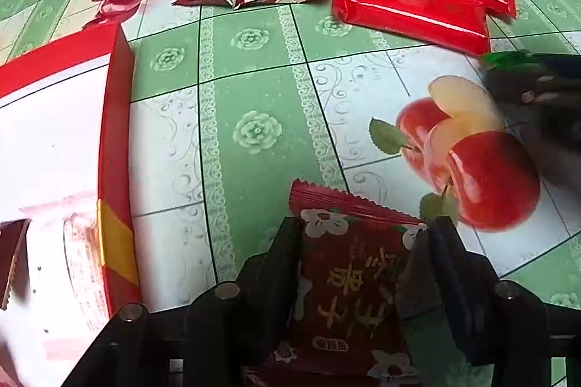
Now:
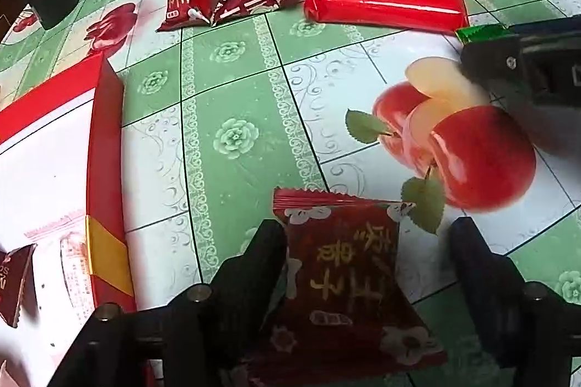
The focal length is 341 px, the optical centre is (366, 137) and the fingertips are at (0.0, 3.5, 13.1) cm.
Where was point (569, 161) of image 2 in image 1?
[568, 194]
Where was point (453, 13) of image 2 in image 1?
[477, 35]
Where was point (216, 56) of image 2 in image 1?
[238, 42]
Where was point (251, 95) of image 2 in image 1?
[274, 89]
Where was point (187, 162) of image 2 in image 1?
[203, 150]
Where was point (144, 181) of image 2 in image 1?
[154, 164]
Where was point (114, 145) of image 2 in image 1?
[123, 121]
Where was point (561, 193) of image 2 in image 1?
[560, 222]
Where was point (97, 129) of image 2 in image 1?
[110, 103]
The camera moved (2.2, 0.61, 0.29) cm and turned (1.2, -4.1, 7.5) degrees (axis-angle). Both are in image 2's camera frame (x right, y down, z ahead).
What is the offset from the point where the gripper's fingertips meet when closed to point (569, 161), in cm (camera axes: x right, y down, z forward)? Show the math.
Same point in image 1: (568, 194)
Lens distortion: too large to triangulate
Depth ≈ 14.1 cm
Right of the camera ≈ 9.6 cm
Down from the camera ≈ 1.2 cm
From the fingertips = (right, down, depth) - fingertips = (9.6, 1.2, 14.1) - (0.0, 3.5, 13.1) = (9.6, -2.3, 1.0) cm
Would the fingertips close on that exact spot? no
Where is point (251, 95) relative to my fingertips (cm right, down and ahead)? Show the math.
Same point in image 1: (274, 89)
Lens distortion: small
Without the rotation = (274, 89) rotated by (-1.2, 4.1, -7.5) degrees = (295, 108)
Shift in x = 295 - 251 = 44 px
Pixels from centre = 295 - 366 = -71 px
Depth = (focal length · move right - pixels from centre · move ahead) / shift = (341 · 2.2 - (-71) · 0.29) / 44 = (750.2 - (-20.59)) / 44 = 770.79 / 44 = 17.5 cm
Right of the camera ≈ -6.2 cm
Down from the camera ≈ -2.2 cm
From the fingertips = (right, down, depth) - fingertips = (-6.2, -2.2, 17.5) - (0.0, 3.5, 13.1) = (-6.2, -5.7, 4.4) cm
Would the fingertips close on that exact spot? no
